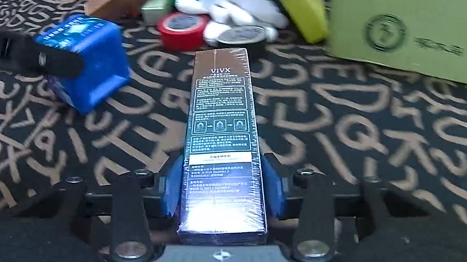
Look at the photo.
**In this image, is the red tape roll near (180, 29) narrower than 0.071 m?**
Yes.

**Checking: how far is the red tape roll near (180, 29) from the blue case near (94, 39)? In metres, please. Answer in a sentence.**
The distance separating the red tape roll near (180, 29) and the blue case near (94, 39) is roughly 0.09 m.

